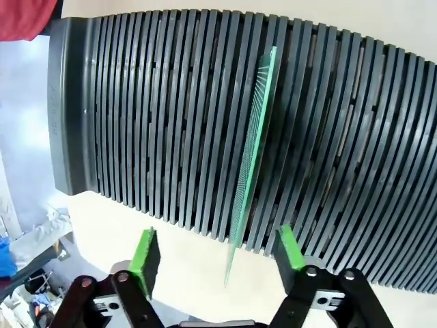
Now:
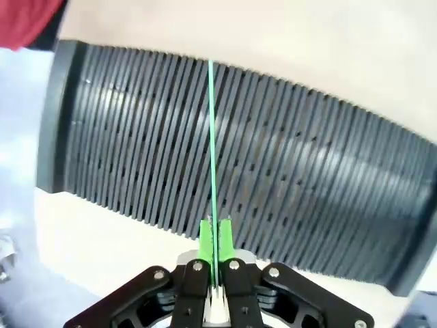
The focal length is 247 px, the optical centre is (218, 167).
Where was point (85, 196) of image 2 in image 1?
[109, 195]
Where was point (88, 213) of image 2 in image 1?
[119, 209]
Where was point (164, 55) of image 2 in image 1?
[178, 12]
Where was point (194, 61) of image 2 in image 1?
[220, 14]
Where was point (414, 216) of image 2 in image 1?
out of view
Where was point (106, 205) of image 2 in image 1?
[133, 205]
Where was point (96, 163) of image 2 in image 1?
[116, 157]
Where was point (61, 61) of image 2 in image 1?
[57, 43]
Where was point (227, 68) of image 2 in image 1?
[266, 19]
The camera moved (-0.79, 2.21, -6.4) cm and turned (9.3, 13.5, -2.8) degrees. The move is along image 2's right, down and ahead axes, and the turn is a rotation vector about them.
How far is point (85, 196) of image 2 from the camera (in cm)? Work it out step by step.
Same point in image 1: (109, 195)
Lens distortion: too large to triangulate
Depth ≈ 26.4 cm
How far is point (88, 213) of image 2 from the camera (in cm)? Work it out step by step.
Same point in image 1: (119, 209)
Lens distortion: too large to triangulate
Depth ≈ 29.1 cm
